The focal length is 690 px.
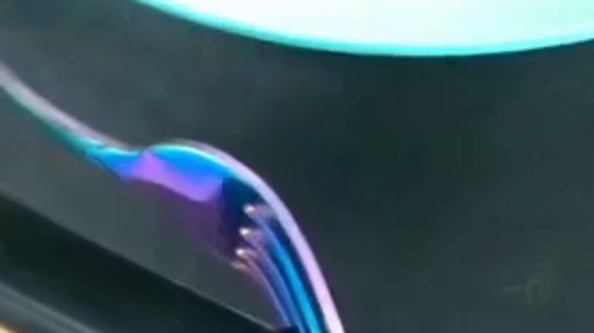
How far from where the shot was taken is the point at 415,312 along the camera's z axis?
168 millimetres

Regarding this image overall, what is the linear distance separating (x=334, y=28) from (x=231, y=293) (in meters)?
0.072

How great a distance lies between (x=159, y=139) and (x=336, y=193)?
4.4cm

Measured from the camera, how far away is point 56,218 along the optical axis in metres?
0.175

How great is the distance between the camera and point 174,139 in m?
0.165

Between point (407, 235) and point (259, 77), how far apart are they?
1.96 inches

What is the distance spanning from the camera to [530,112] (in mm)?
153

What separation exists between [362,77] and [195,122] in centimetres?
4.0

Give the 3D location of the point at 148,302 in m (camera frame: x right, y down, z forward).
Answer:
(-0.039, 0.035, 0.176)

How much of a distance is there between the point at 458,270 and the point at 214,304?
61mm

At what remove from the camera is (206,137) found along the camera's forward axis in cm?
16.4

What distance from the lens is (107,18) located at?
0.526 feet

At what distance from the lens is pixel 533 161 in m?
0.156

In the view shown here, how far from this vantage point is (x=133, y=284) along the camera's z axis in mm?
176

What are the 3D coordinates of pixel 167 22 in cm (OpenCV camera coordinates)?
(-2.9, -3.2, 15.9)

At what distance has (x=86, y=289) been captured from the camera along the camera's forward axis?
176 mm

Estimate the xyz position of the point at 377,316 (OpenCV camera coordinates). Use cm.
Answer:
(2.0, 3.7, 16.9)

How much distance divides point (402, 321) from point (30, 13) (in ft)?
0.375
